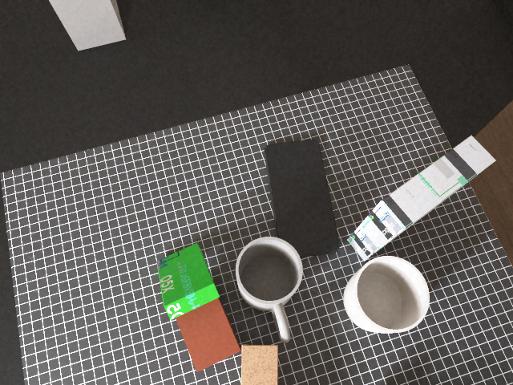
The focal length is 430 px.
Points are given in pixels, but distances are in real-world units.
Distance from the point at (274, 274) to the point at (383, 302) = 126 millimetres
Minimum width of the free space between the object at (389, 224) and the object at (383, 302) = 8 millimetres
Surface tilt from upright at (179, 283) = 41 degrees
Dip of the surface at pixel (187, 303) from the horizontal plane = 41 degrees
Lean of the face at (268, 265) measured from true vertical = 90 degrees
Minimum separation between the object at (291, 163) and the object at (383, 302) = 33 millimetres
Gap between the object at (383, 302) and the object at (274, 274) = 53 millimetres
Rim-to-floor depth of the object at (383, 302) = 66 millimetres
